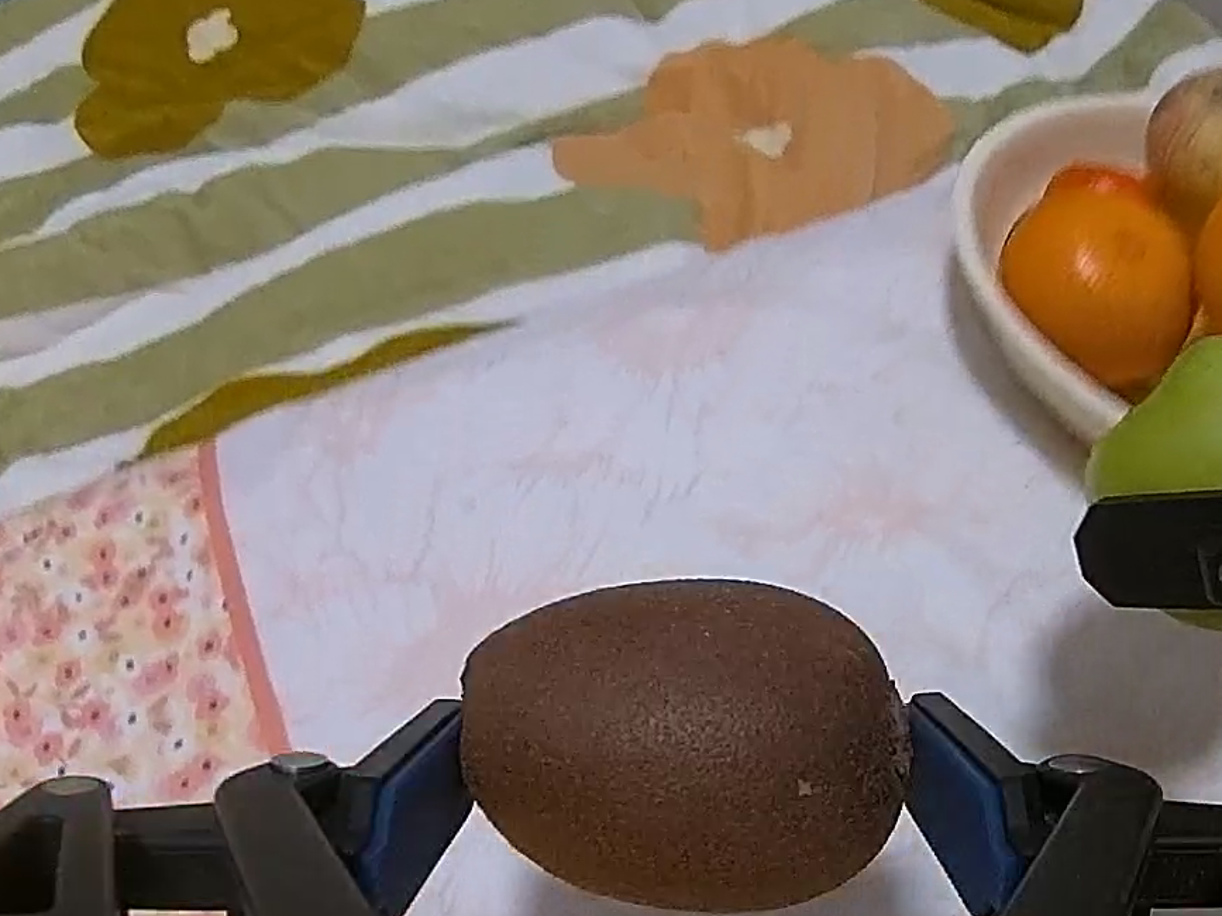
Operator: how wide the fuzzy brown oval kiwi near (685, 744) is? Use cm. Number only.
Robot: 6.1
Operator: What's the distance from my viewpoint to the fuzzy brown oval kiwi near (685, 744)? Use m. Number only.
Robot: 0.126
